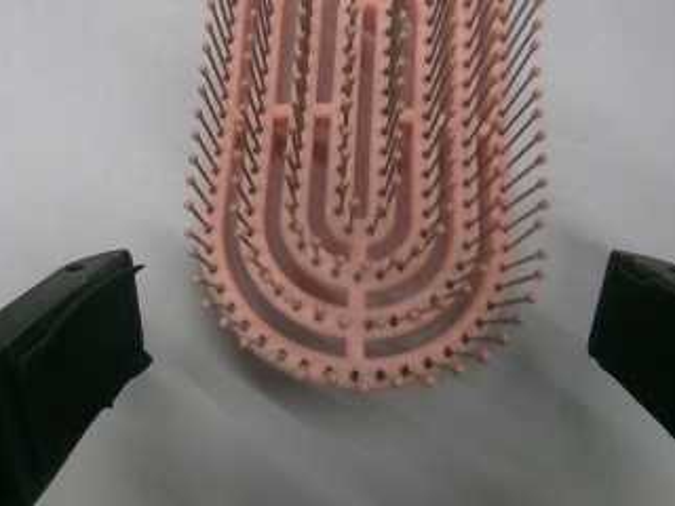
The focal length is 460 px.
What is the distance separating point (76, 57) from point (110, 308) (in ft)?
0.261

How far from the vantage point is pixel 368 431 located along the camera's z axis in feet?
0.348

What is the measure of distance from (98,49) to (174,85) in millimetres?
23

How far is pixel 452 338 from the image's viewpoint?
9.2cm

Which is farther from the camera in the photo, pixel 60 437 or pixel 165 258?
pixel 165 258

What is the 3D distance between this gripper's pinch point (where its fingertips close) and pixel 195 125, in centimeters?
5.8

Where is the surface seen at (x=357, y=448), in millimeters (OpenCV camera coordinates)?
(5, 45, 105)

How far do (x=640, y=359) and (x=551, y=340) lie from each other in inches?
1.27

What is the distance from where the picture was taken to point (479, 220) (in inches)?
4.02

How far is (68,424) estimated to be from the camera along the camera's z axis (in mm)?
66

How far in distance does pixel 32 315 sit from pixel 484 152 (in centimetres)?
9.4

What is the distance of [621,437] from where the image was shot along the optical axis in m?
0.107

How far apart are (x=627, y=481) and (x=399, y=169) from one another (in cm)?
8.8

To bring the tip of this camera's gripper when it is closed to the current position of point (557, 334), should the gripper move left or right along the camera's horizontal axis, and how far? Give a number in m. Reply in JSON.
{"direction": "right", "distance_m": 0.047}

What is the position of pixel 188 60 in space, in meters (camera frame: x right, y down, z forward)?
(-0.039, -0.051, 0.119)

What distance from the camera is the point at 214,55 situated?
4.67 inches

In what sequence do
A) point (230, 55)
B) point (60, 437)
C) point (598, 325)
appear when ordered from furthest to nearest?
point (230, 55) > point (598, 325) > point (60, 437)

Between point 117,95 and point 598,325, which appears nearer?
point 598,325

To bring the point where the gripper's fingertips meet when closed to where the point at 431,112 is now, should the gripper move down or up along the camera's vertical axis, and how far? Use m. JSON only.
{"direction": "up", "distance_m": 0.038}

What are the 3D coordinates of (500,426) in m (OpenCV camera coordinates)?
(0.038, 0.040, 0.107)

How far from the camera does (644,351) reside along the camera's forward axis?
0.077 meters

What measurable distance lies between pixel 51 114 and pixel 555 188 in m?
0.130

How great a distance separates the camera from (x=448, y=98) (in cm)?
10.8

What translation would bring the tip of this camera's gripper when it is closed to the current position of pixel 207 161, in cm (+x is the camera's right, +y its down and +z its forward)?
(-3.8, -2.9, 0.1)

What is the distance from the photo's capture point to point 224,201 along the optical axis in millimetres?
102

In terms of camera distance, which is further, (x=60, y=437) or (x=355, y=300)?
(x=355, y=300)

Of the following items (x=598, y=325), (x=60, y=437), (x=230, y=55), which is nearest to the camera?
(x=60, y=437)
